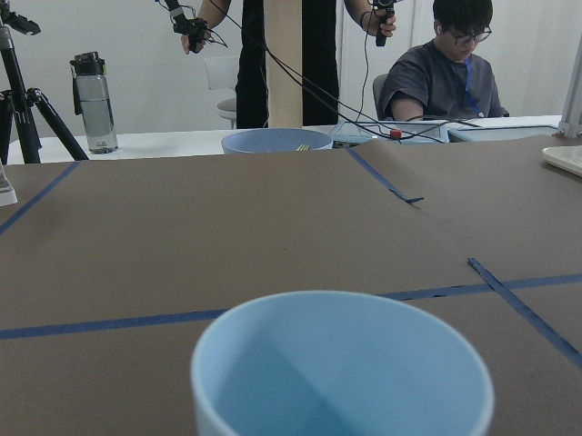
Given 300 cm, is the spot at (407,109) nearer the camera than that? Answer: yes
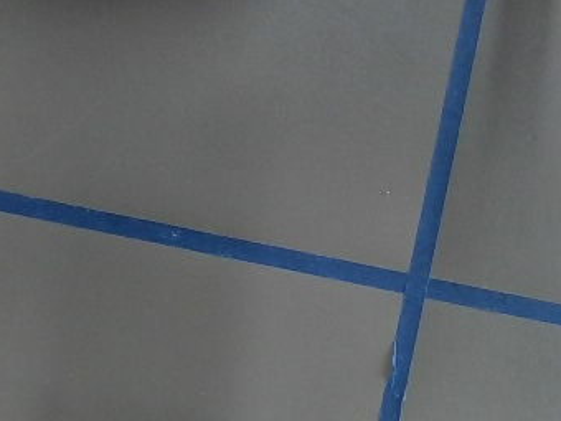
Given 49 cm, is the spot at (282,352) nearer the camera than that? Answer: yes
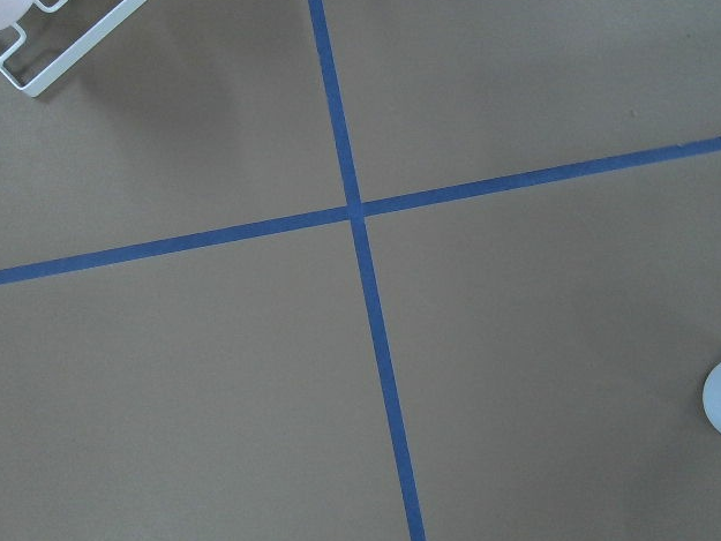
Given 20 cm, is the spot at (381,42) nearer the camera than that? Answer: no
